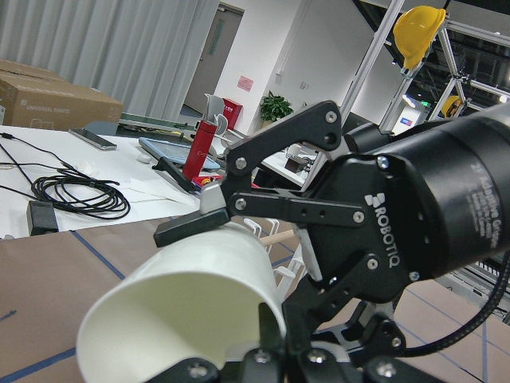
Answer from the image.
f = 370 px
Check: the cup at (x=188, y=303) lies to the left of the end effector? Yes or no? yes
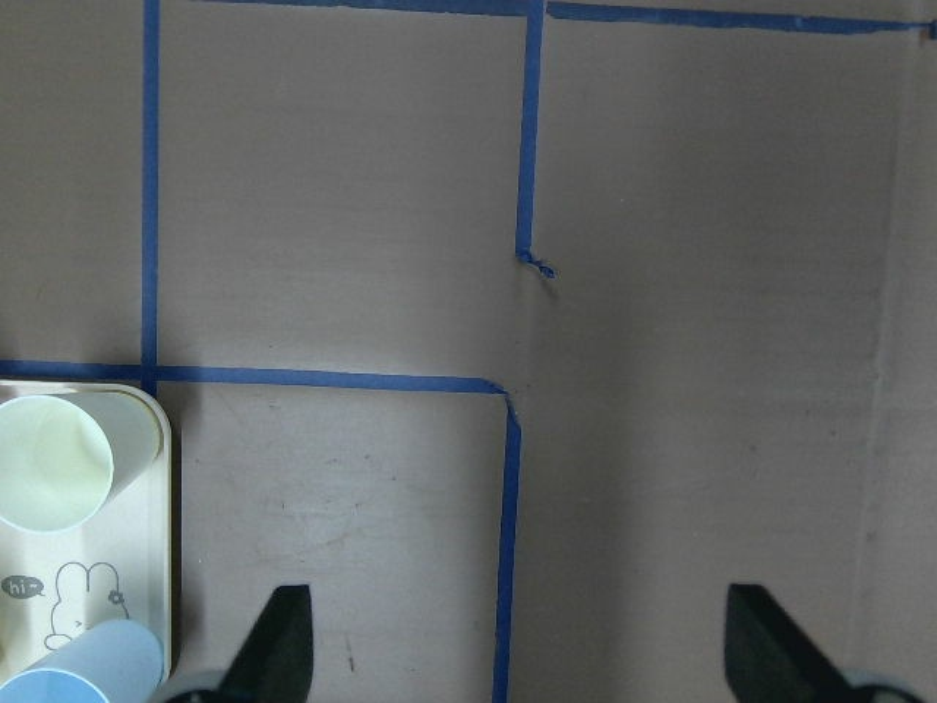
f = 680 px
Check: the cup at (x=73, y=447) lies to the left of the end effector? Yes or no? yes
